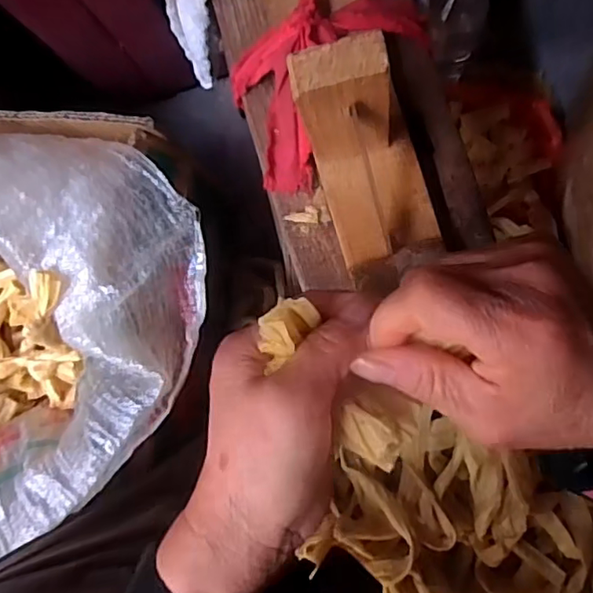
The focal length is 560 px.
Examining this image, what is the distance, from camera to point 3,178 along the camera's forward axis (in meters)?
0.417

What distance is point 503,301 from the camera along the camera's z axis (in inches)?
7.34

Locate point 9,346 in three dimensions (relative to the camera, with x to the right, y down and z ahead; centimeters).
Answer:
(-24.1, 4.2, 50.4)

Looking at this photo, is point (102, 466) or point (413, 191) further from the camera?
point (102, 466)

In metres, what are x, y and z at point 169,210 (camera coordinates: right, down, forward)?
(-0.097, -0.067, 0.443)

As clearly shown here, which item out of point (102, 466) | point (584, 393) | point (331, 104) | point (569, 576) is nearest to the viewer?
point (584, 393)

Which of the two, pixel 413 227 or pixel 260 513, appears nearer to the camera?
pixel 260 513

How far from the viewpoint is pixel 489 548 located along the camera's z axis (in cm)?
55.2

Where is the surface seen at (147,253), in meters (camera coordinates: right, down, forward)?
(-0.112, -0.034, 0.436)

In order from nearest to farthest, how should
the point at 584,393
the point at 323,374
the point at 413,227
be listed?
the point at 584,393 < the point at 323,374 < the point at 413,227

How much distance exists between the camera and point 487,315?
0.185 m

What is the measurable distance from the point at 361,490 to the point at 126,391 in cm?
25.2

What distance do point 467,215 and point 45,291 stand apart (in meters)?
0.303

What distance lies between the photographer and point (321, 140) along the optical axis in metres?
0.287

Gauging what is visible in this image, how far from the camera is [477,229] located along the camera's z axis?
33.6 centimetres

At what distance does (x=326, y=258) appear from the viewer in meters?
0.348

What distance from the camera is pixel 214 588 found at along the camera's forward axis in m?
0.227

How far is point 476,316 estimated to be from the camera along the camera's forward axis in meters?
0.185

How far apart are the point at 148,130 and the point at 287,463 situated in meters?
0.325

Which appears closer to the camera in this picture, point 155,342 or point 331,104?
point 331,104

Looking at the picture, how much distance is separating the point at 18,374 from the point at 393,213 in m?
0.359

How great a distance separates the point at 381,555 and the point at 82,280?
39.4 cm

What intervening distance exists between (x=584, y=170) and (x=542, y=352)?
43.2 centimetres
